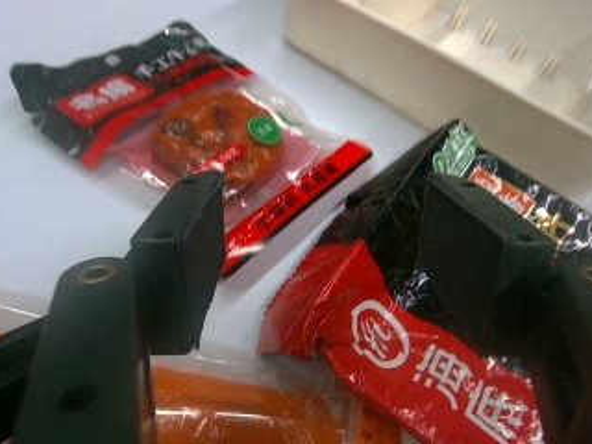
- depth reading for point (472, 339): 8.7 centimeters
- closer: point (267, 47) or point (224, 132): point (224, 132)
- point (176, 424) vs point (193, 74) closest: point (176, 424)
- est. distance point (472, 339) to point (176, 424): 9.0 centimeters
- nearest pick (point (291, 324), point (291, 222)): point (291, 324)
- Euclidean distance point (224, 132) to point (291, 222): 5.4 centimeters
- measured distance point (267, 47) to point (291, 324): 20.5 centimeters
